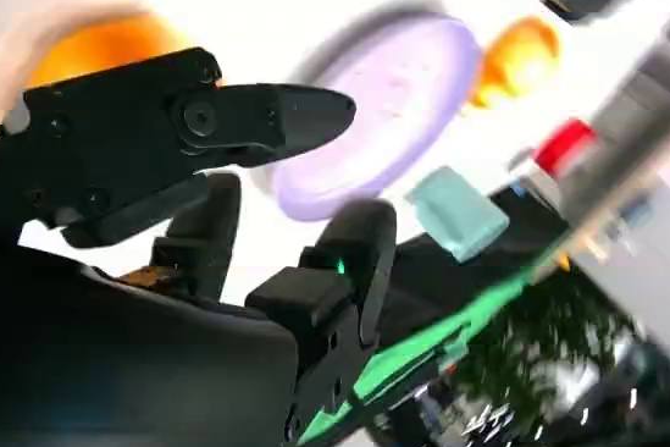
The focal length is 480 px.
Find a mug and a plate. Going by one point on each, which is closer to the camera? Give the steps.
Mug: pixel (452, 215), depth ≈ 56.3 cm
Plate: pixel (391, 105), depth ≈ 40.4 cm
Comparison: 40.4 < 56.3
Answer: plate
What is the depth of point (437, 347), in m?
1.20
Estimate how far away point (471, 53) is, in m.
0.37
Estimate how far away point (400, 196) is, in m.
0.60
